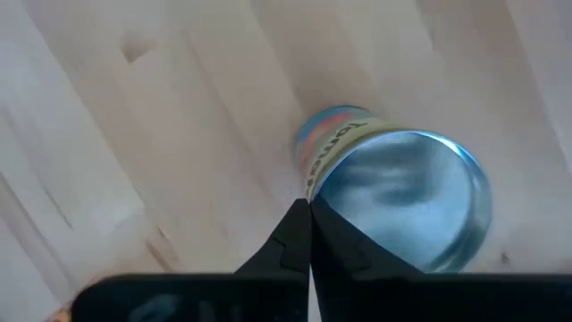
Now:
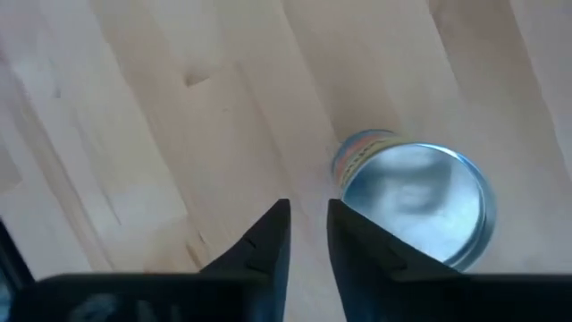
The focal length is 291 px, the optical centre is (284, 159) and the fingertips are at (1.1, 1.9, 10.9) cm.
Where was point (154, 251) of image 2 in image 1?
[112, 254]
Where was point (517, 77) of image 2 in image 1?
[498, 38]
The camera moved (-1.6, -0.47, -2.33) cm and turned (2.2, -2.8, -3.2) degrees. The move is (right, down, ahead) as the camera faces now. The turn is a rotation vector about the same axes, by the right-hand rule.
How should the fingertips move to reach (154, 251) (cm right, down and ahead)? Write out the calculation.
Match in image 1: (112, 254)
Lens distortion: small
Without the rotation = (112, 254) rotated by (-2.2, 2.8, 3.2) degrees = (123, 254)
Parallax in x = 123 − 154 = -31 px
Pixels from centre = 123 − 284 = -161 px
Depth = (focal length × move right − pixels from centre × move ahead) / parallax = (291 × (-1.6) − (-161) × (-2.33)) / (-31) = (-465.6 − 375.13) / (-31) = -840.73 / (-31) = 27.1 cm
Right of the camera ≈ -12.3 cm
Down from the camera ≈ 8.7 cm
Offset = (right, down, depth) − fingertips = (-12.3, 8.7, 27.1) − (1.1, 1.9, 10.9) = (-13.4, 6.8, 16.2) cm
Would closing now pinch that exact spot? no
